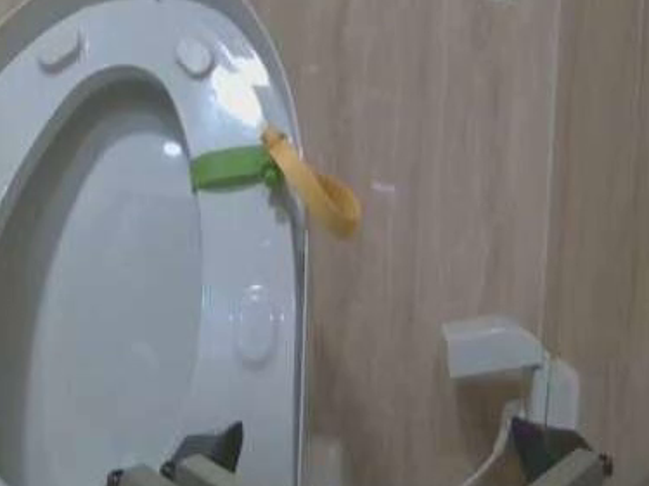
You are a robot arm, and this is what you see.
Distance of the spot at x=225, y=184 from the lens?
Roughly 19.6 inches

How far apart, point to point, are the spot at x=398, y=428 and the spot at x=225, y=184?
Roughly 17.6 inches

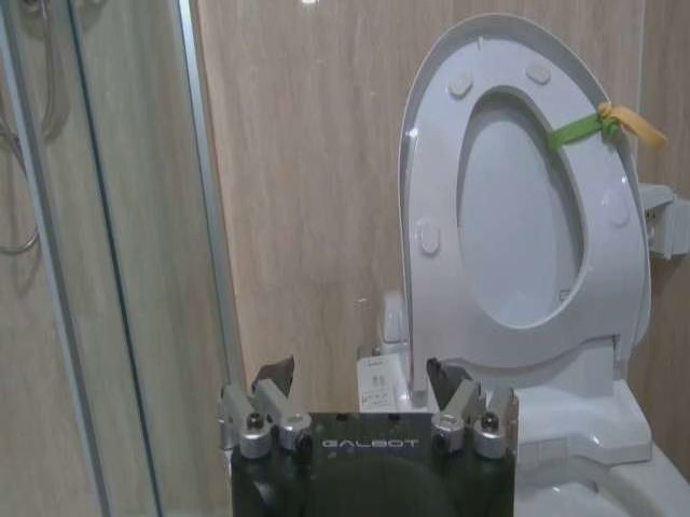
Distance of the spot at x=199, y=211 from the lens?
Roughly 30.4 inches

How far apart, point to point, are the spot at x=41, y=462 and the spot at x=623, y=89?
Roughly 67.6 inches

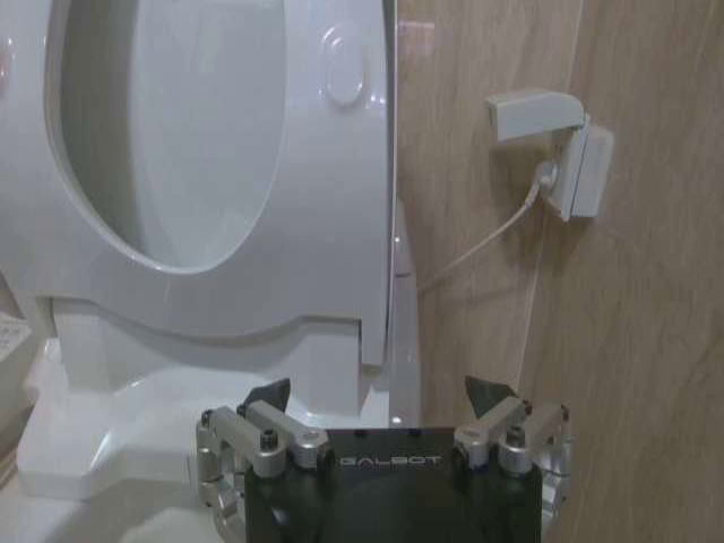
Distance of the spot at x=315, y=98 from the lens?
Roughly 10.5 inches

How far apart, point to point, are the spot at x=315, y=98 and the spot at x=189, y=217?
Roughly 6.3 inches

